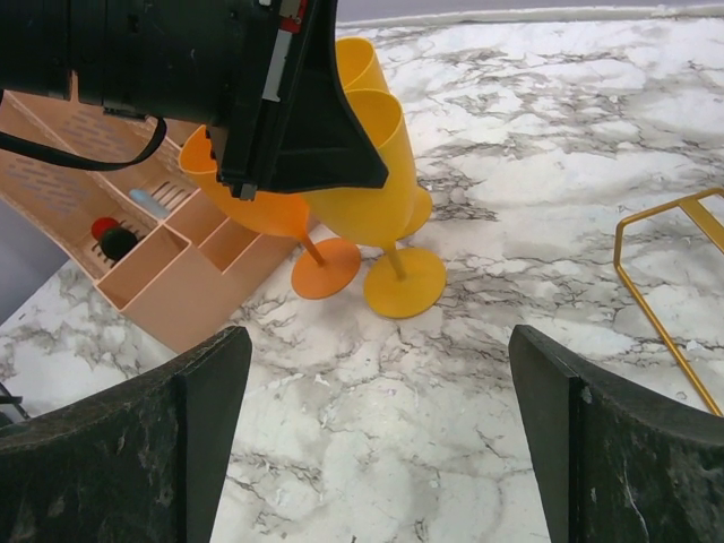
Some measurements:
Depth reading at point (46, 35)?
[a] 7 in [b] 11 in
a
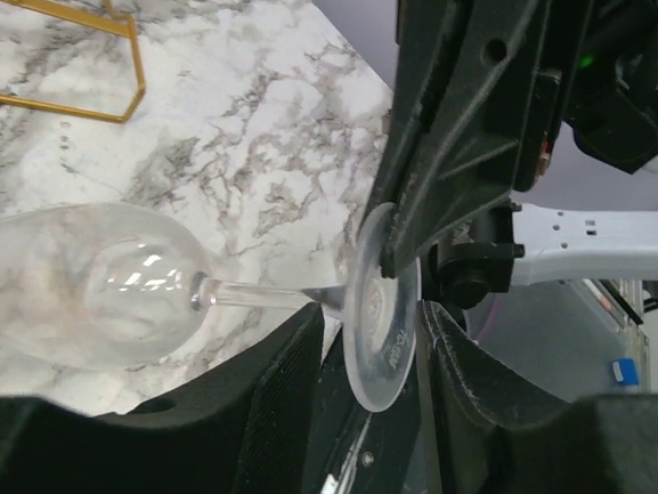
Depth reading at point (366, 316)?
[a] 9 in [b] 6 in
b
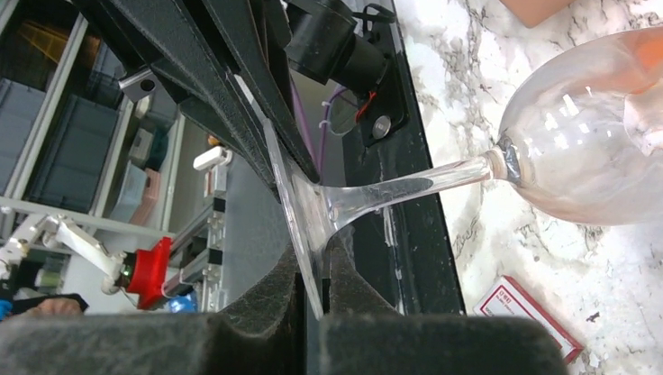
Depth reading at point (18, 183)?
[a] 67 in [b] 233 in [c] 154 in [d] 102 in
a
